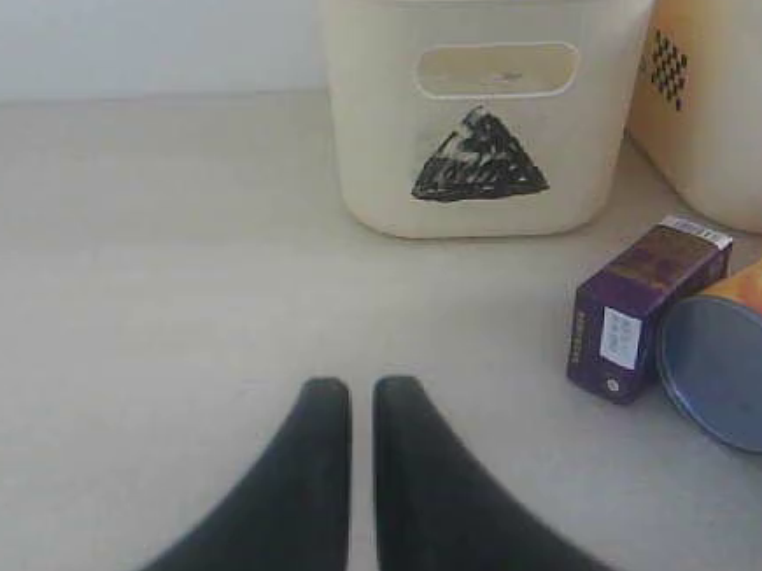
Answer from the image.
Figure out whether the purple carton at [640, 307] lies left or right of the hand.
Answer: Right.
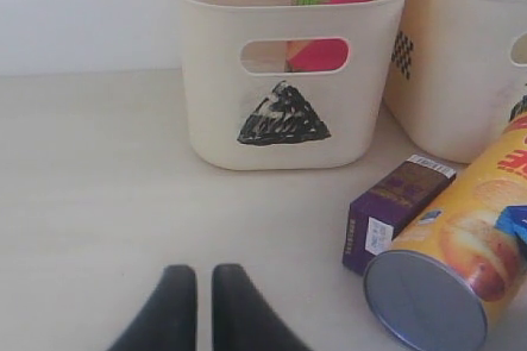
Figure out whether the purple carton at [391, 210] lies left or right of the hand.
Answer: Right.
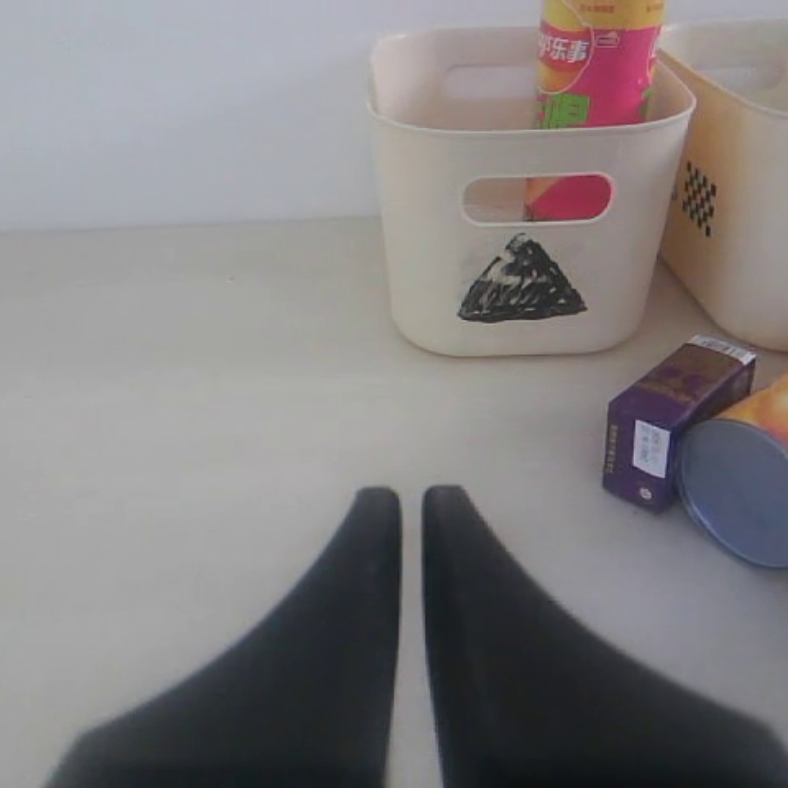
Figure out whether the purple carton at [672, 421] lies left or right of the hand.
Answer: Right.
